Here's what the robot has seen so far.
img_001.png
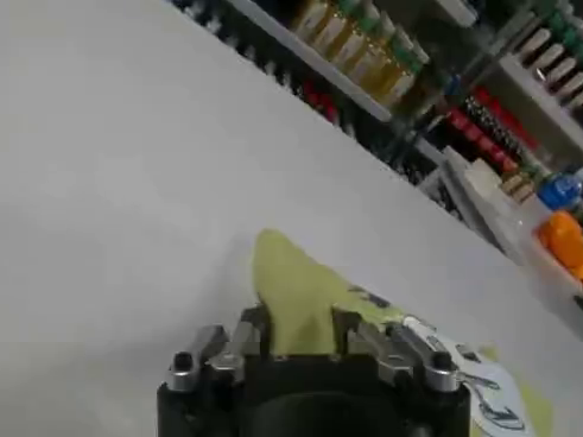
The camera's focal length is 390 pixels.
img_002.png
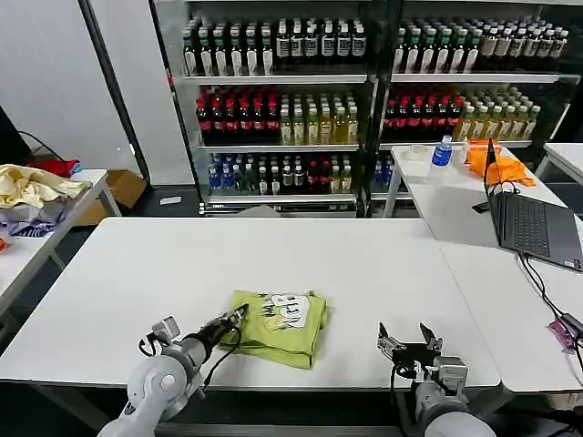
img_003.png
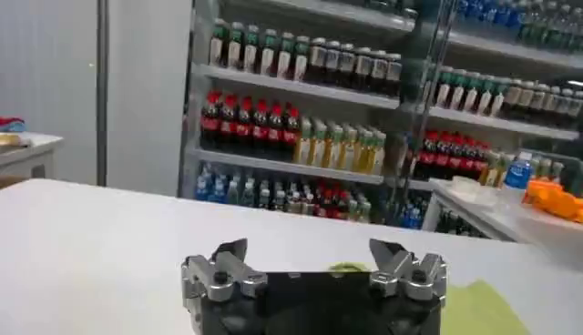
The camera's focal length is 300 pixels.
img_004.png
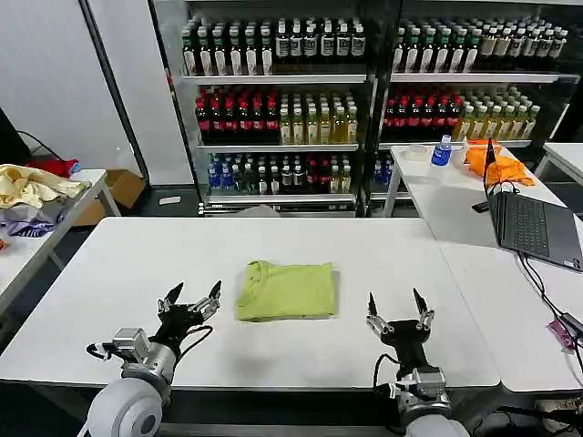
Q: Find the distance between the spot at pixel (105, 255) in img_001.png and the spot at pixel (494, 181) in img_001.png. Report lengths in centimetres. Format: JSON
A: {"answer_cm": 119.2}
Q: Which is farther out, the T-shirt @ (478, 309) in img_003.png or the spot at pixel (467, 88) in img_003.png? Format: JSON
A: {"answer": "spot at pixel (467, 88) in img_003.png"}
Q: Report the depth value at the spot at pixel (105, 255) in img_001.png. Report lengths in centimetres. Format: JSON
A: {"answer_cm": 19.2}
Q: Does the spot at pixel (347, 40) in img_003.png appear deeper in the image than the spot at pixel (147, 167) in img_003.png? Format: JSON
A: {"answer": false}
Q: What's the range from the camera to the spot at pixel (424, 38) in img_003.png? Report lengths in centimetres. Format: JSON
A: {"answer_cm": 125.9}
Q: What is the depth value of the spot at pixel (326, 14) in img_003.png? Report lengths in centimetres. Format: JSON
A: {"answer_cm": 131.3}
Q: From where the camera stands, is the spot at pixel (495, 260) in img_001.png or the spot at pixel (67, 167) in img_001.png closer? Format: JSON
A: {"answer": "spot at pixel (67, 167) in img_001.png"}
